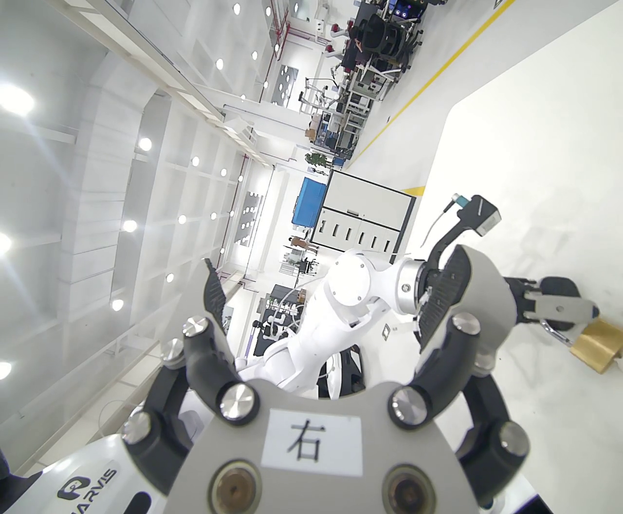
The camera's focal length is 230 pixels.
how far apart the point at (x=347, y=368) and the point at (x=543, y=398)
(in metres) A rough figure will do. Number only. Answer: 2.0
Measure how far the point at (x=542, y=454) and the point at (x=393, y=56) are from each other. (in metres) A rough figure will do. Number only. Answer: 4.5
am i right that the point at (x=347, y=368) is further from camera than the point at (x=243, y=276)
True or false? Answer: false
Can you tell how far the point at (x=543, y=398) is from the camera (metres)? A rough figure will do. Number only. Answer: 0.2
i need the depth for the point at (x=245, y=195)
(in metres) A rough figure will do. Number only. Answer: 6.3
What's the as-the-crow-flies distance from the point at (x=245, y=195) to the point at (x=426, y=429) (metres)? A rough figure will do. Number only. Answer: 6.7
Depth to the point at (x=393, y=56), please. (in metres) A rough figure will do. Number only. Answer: 3.4
